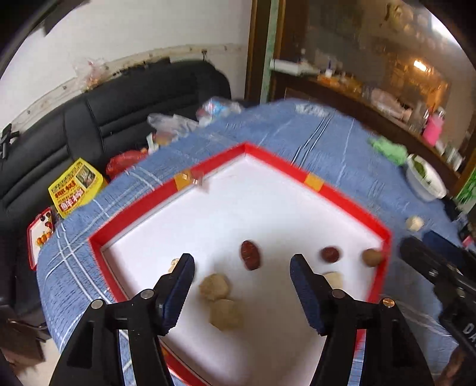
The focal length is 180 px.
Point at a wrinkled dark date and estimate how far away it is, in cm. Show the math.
Location: (250, 254)
Endpoints: (244, 241), (256, 268)
Size in the image = sqrt((256 - 244)^2 + (268 - 241)^2) = 30 px
Actual size: about 2.8 cm
Distance from the camera = focal length * actual size / size in the image = 180 * 2.8 / 30 = 16.8 cm
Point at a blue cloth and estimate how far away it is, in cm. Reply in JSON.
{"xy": [342, 157], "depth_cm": 33.7}
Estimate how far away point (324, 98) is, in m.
0.736
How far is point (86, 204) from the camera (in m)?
0.195
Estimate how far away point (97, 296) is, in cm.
12.9
